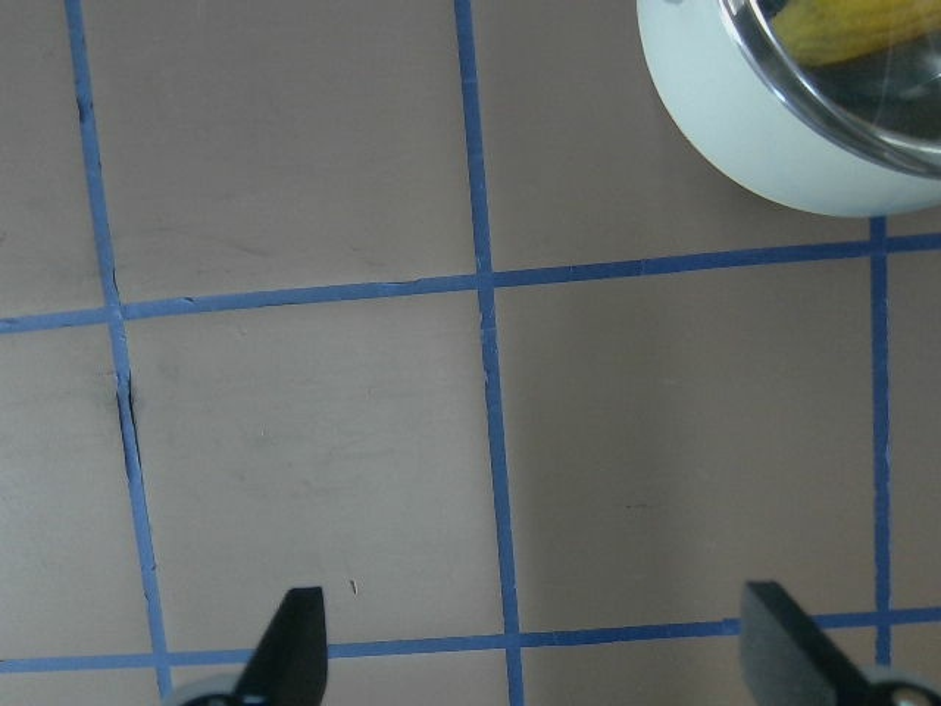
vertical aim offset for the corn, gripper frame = 7.7 in up
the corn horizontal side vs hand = right
